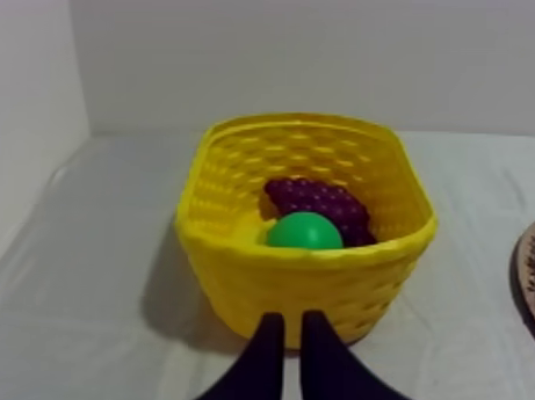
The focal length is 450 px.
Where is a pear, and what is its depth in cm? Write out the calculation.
Position in the image: (304, 231)
Endpoints: (269, 230), (337, 230)
Span in the image = 337 - 269 = 68 px
Physical span ≈ 5.8 cm
Distance = focal length * physical span / span in the image = 450 * 5.8 / 68 = 38.4 cm
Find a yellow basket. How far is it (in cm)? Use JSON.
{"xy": [298, 290], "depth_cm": 29.1}
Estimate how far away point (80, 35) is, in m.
0.619
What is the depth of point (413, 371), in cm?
32.0
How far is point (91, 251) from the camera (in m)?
0.464
